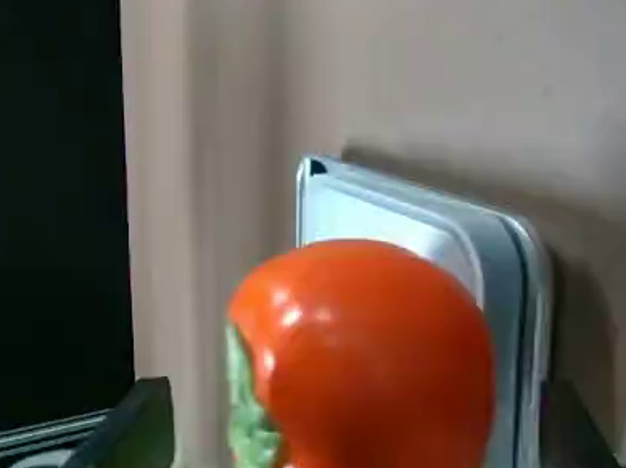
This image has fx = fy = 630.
<question>Could you tell me the side and height adjustment to line the gripper up with the tomato seen at <362, 381>?</question>
<answer>0.1 centimeters to the right, 0.8 centimeters up.</answer>
